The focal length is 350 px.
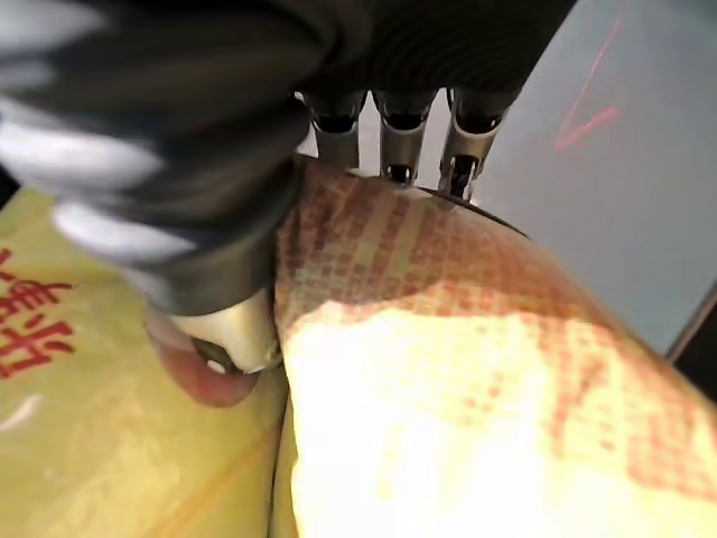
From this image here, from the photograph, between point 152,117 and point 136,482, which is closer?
point 152,117

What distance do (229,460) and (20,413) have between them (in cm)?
6.1

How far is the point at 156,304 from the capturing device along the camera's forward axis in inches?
3.00

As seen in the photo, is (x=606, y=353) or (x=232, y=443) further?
(x=232, y=443)

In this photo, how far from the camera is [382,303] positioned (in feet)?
0.25

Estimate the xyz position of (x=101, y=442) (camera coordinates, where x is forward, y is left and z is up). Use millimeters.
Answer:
(102, 69, -45)

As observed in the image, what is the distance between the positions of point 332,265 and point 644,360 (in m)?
0.06

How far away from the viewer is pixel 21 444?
99 millimetres

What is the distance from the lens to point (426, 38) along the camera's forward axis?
0.06 metres

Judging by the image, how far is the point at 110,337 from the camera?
0.388 ft

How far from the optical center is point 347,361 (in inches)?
2.89

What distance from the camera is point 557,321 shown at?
69 millimetres

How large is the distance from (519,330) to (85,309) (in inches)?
5.20

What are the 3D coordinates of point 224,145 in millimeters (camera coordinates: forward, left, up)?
(53, 18, 21)

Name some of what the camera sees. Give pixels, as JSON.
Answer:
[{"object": "yellow bag", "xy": [448, 414]}]

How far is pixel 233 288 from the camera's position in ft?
0.24

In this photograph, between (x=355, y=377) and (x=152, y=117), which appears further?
(x=355, y=377)

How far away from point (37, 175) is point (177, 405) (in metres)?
0.08
